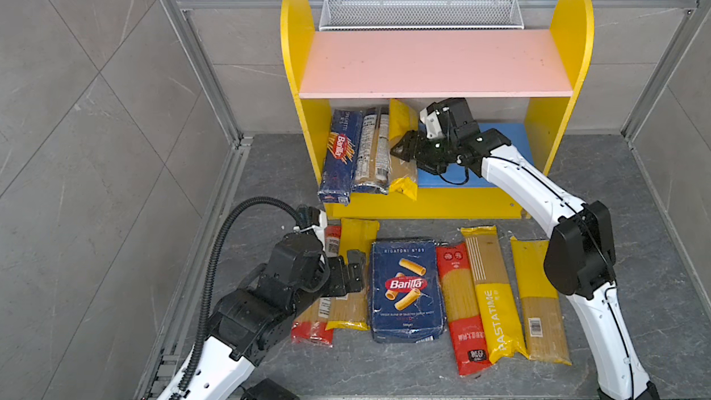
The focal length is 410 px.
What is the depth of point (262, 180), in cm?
112.6
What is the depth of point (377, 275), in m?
0.884
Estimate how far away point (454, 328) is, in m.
0.850
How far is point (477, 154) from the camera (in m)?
0.715
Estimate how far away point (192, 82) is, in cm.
105.9
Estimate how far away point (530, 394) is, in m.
0.795
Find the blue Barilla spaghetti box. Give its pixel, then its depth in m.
(338, 169), 0.914 m
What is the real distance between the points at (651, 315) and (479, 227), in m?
0.409
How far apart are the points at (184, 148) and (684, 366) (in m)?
1.202
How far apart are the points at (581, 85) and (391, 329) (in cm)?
57.2
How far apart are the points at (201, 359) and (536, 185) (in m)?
0.505
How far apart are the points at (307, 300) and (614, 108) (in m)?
1.027
